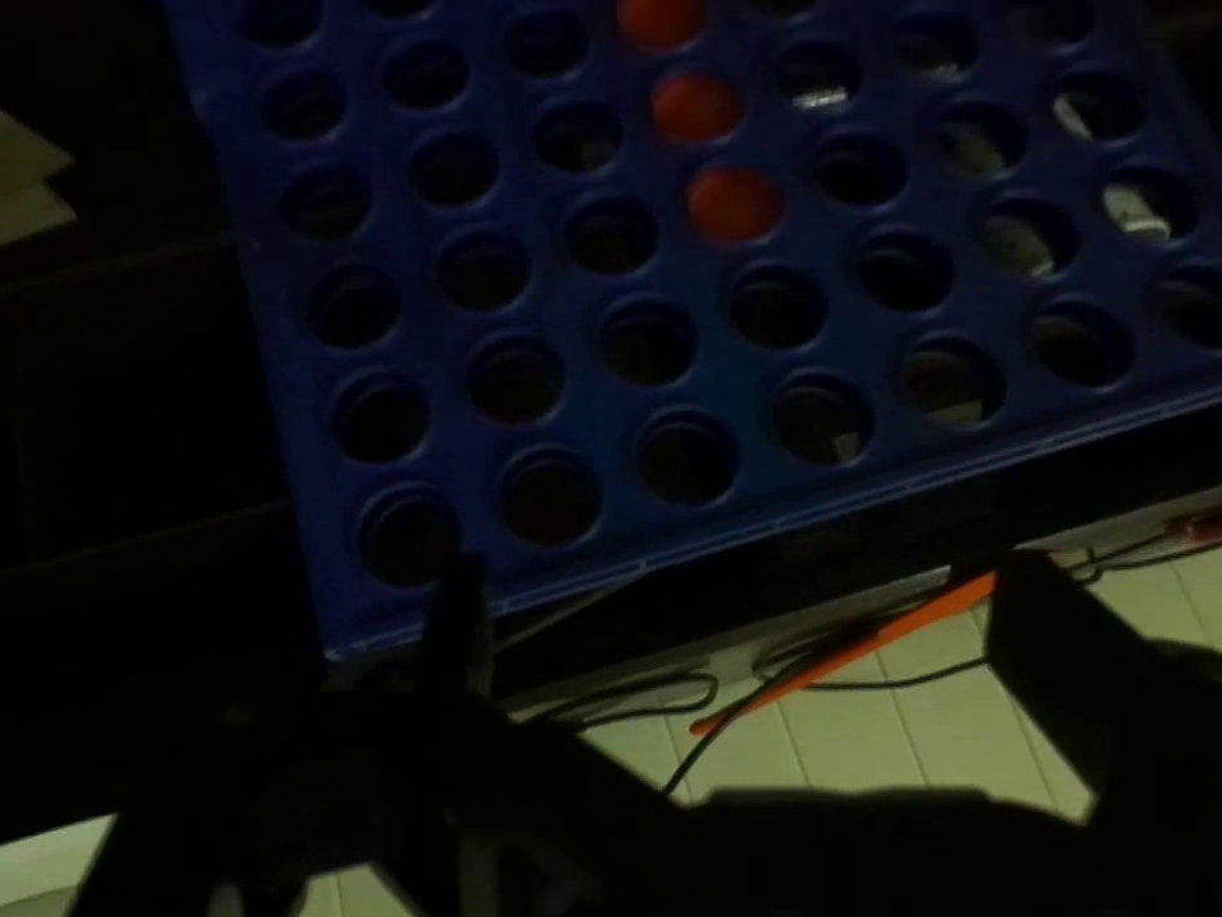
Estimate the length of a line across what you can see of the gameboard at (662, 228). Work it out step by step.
Actual size ≈ 26.0 cm
Opposite edges: (256, 330), (1190, 97)
Size in pixels = √((1190 − 256)² + (330 − 97)²) = 963 px
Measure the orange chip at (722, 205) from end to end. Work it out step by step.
Actual size ≈ 2.5 cm
Opposite edges: (688, 205), (779, 205)
Size in pixels = 779 − 688 = 91 px
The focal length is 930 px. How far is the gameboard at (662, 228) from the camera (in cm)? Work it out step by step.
Distance from the camera = focal length × actual size / size in pixels = 930 × 26.0 / 963 = 25.1 cm
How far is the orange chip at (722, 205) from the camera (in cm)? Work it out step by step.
Distance from the camera = focal length × actual size / size in pixels = 930 × 2.5 / 91 = 25.5 cm
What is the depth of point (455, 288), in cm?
24.9
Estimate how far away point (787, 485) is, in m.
0.227
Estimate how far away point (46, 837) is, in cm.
35.6
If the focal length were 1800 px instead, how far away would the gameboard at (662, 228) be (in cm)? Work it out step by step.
Distance from the camera = focal length × actual size / size in pixels = 1800 × 26.0 / 963 = 48.6 cm
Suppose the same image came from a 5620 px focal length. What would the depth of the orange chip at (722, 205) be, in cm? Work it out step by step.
Distance from the camera = focal length × actual size / size in pixels = 5620 × 2.5 / 91 = 154.4 cm
